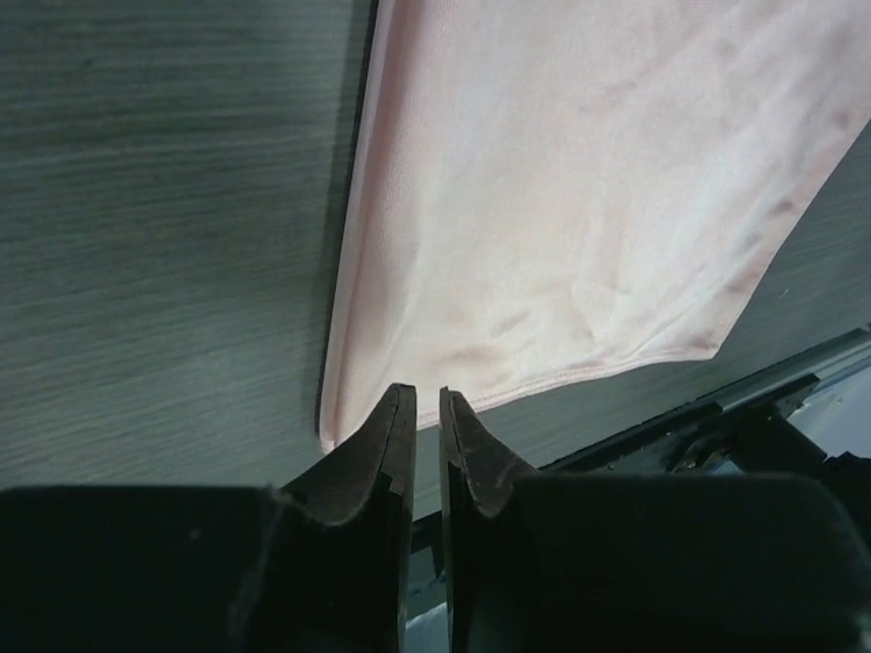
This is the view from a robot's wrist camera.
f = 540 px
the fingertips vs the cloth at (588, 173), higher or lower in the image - lower
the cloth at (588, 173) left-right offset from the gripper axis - 2.2 inches to the right
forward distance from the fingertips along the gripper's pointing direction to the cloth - 3.0 inches
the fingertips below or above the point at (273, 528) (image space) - above
